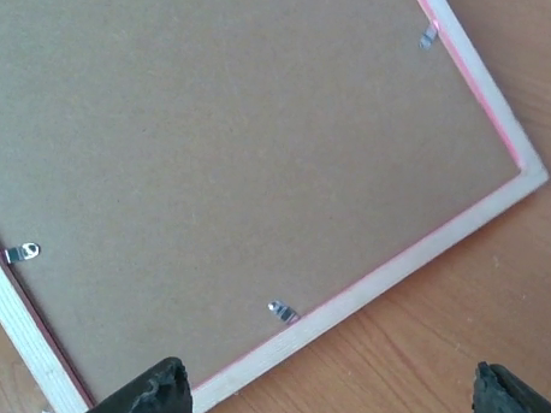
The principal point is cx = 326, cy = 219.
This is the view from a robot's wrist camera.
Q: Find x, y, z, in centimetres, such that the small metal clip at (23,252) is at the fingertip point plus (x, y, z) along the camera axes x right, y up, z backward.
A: (-16.9, 1.4, -16.3)
